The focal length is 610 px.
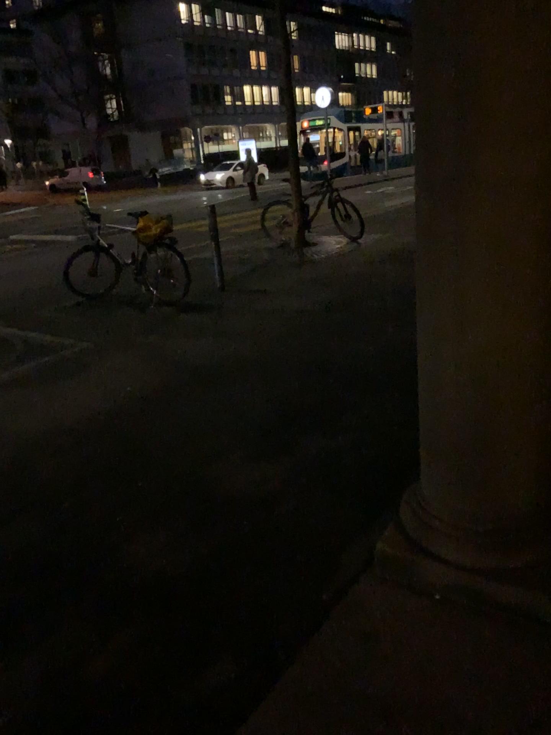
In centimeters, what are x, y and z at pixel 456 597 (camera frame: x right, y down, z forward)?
(57, 74, 191)

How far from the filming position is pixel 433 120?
1.60 metres

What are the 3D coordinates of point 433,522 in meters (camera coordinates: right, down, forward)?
(0.52, 0.53, 1.99)

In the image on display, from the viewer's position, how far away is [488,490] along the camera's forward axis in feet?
6.18

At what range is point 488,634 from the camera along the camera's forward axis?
1.79 meters

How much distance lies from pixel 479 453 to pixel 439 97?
1016 millimetres

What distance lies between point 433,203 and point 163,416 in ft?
7.80

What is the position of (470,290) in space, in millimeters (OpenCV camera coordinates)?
(541, -191, 1688)

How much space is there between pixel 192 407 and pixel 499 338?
234 centimetres

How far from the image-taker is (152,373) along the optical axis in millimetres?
4387

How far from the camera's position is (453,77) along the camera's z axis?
153 cm

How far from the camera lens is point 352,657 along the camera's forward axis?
1765 mm

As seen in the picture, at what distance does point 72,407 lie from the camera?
3916 millimetres

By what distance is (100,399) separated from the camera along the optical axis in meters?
4.02

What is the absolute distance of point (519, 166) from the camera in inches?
61.3

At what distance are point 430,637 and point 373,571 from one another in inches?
13.1
